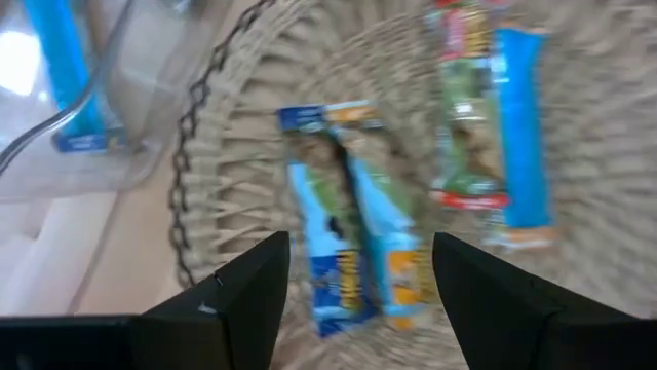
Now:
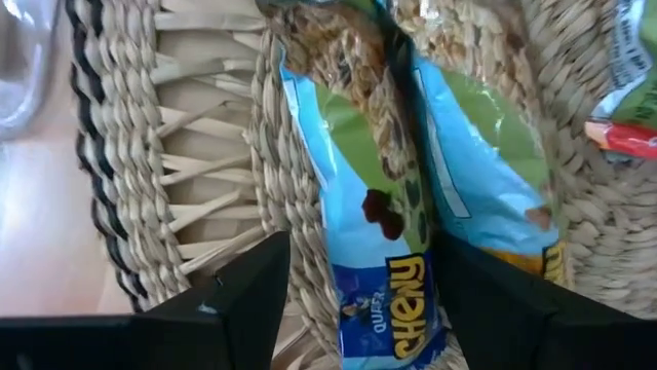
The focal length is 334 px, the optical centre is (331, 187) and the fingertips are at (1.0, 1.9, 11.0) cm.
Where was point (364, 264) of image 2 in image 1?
[324, 254]
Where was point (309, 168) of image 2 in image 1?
[297, 210]
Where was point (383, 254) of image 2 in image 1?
[334, 248]
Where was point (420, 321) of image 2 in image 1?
[358, 287]
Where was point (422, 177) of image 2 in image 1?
[356, 212]
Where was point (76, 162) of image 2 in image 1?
[166, 204]
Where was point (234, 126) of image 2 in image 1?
[259, 187]
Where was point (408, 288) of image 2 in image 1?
[347, 268]
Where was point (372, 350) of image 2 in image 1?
[329, 304]
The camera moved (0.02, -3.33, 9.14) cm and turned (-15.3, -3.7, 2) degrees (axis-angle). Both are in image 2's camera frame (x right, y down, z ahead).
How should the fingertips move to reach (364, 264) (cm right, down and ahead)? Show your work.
Match in image 1: (324, 254)
Lens distortion: small
Corrected for the turn = (324, 254) rotated by (15.3, 3.7, -2) degrees = (346, 164)
Shift in y = 164 - 264 = -100 px
Pixels from centre = 164 - 187 = -23 px
Depth = (focal length * move down - pixels from centre * move ahead) / shift = (334 * (-3.33) - (-23) * 9.14) / (-100) = (-1112.22 - (-210.22)) / (-100) = -902 / (-100) = 9.0 cm
Right of the camera = (x - centre x) * depth / focal length = (364 - 331) * 9.0 / 334 = 0.9 cm
Down from the camera = (y - centre y) * depth / focal length = (264 - 187) * 9.0 / 334 = 2.1 cm
Offset = (right, down, depth) - fingertips = (0.9, 2.1, 9.0) - (1.0, 1.9, 11.0) = (-0.1, 0.2, -2.0) cm
Between the fingers? yes
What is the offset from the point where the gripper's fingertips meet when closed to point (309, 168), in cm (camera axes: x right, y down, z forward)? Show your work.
Match in image 1: (297, 210)
Lens distortion: small
Corrected for the turn = (297, 210) rotated by (15.3, 3.7, -2) degrees = (318, 121)
Shift in y = 121 - 168 = -47 px
Pixels from centre = 121 - 187 = -66 px
Depth = (focal length * move down - pixels from centre * move ahead) / shift = (334 * (-3.33) - (-66) * 9.14) / (-47) = (-1112.22 - (-603.24)) / (-47) = -508.98 / (-47) = 10.8 cm
Right of the camera = (x - centre x) * depth / focal length = (309 - 331) * 10.8 / 334 = -0.7 cm
Down from the camera = (y - centre y) * depth / focal length = (168 - 187) * 10.8 / 334 = -0.6 cm
Offset = (right, down, depth) - fingertips = (-0.7, -0.6, 10.8) - (1.0, 1.9, 11.0) = (-1.7, -2.5, -0.2) cm
Between the fingers? no
